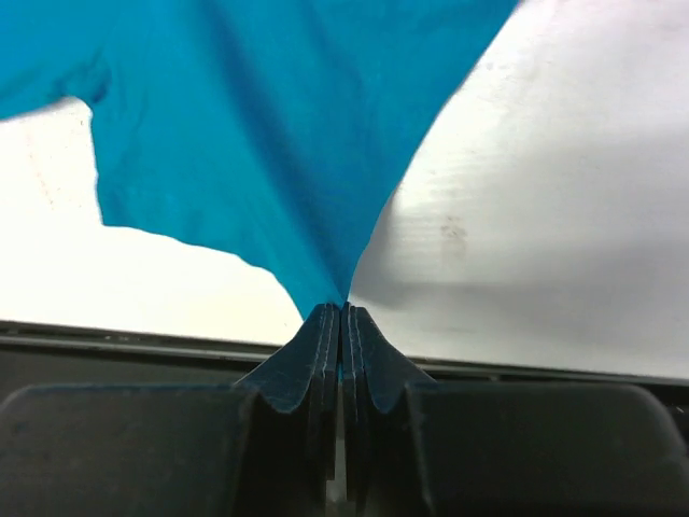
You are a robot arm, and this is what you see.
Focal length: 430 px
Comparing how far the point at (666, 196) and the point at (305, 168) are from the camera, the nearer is the point at (666, 196).
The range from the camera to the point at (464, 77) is 154 millimetres.
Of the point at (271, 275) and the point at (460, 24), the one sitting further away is the point at (271, 275).
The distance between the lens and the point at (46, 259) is 260 millimetres.
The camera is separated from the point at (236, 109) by 184 millimetres.
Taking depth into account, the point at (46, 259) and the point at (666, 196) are 318 millimetres apart.
